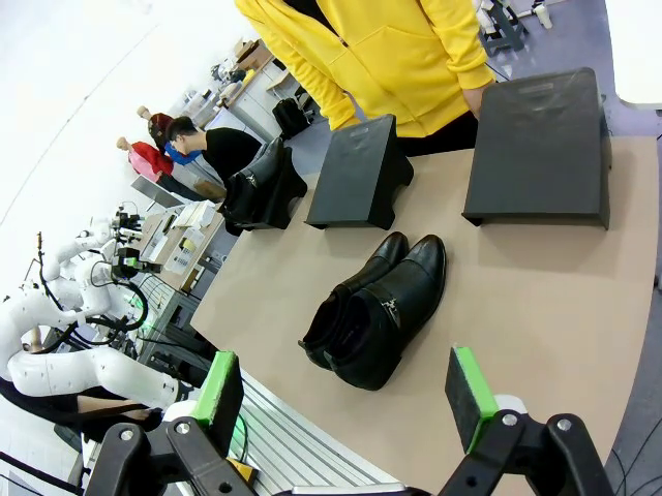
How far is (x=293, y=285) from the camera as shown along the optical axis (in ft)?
2.86

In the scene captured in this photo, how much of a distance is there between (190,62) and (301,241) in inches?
182.63

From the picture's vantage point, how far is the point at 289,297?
85.5 cm

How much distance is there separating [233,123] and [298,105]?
78.9 cm

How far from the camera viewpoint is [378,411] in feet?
1.72

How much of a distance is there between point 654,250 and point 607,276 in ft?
0.25

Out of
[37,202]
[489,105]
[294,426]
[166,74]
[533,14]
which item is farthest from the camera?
[166,74]

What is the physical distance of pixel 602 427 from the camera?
30.0cm

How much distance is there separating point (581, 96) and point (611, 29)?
433 mm

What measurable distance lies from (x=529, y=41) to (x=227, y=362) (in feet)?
9.60

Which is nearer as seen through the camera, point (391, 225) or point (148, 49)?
point (391, 225)

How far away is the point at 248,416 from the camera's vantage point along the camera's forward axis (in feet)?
3.05

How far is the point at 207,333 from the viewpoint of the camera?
3.437 ft

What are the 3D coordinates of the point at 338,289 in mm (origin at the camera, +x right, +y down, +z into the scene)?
(11, 54, 589)

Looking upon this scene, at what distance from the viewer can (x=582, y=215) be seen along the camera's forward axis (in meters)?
0.40

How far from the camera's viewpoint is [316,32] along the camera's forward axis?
75.1 centimetres

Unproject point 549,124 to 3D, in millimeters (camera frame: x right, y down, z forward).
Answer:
(314, -189, 453)

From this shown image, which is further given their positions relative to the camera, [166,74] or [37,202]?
[166,74]

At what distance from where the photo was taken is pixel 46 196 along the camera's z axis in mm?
3731

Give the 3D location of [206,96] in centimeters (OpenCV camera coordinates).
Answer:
(-157.4, -199.7, 423.3)

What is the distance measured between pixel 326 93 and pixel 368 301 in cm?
64.3

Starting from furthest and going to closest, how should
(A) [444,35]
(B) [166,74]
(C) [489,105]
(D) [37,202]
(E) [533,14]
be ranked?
1. (B) [166,74]
2. (D) [37,202]
3. (E) [533,14]
4. (A) [444,35]
5. (C) [489,105]

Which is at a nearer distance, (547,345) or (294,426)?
(547,345)
